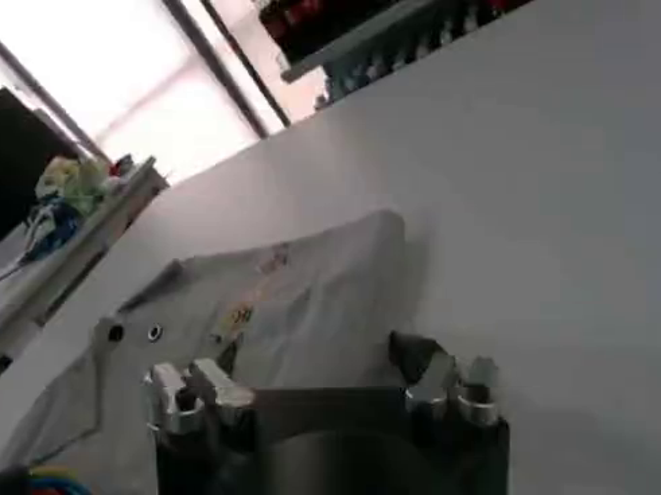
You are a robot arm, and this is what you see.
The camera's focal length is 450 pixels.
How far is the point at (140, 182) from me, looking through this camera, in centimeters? 130.5 centimeters
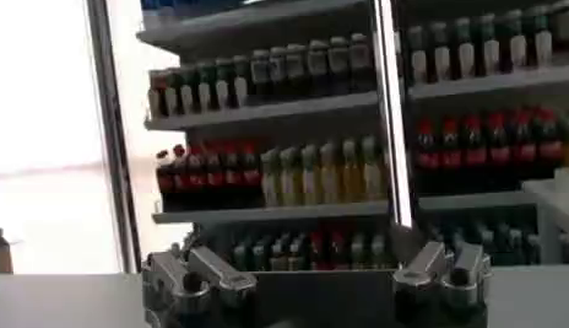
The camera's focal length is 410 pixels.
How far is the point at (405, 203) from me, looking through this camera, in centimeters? 119.8 centimeters
